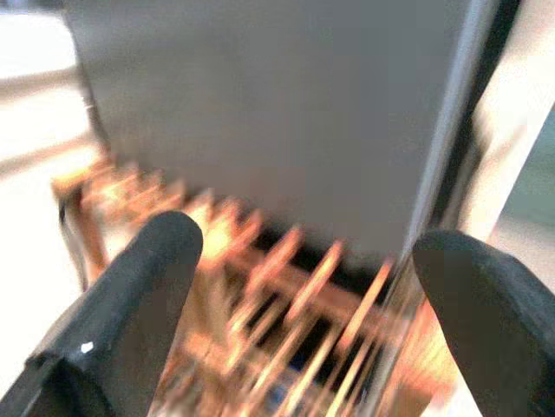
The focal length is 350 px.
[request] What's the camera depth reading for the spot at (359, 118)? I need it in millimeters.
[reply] 236
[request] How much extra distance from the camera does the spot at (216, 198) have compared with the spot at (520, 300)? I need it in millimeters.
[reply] 312
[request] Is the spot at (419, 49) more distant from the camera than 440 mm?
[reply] Nope
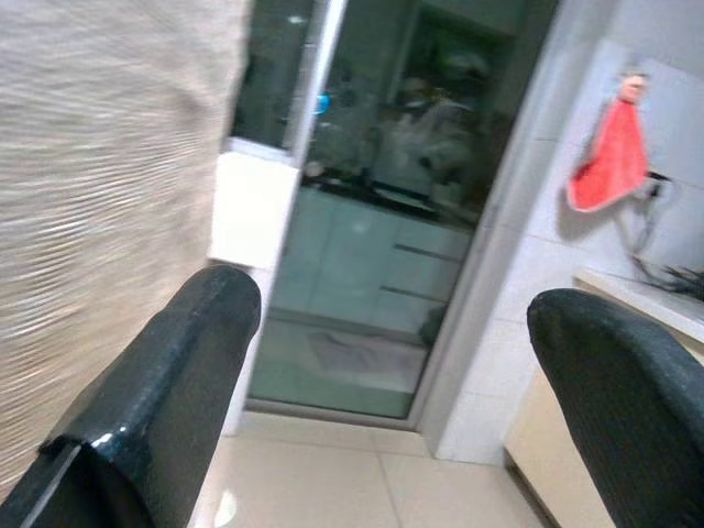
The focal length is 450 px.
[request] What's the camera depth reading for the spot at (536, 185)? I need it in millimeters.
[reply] 1136
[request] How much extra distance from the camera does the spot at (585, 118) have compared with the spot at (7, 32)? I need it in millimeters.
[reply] 973
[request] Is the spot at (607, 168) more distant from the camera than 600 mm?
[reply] Yep
